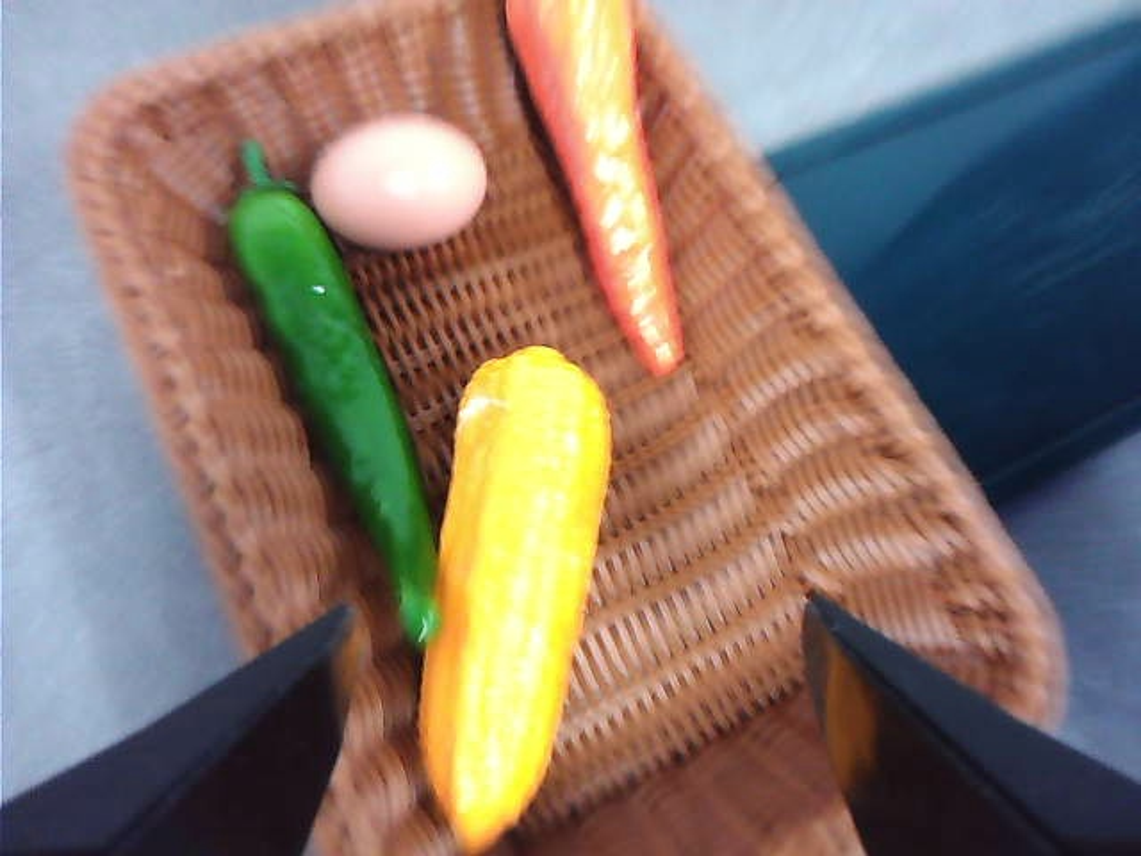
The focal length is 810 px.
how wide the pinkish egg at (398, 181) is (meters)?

0.059

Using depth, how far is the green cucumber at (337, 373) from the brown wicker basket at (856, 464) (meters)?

0.166

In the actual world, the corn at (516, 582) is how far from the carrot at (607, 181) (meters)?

0.137

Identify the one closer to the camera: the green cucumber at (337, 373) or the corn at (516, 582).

corn

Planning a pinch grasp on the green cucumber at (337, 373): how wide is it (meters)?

0.030

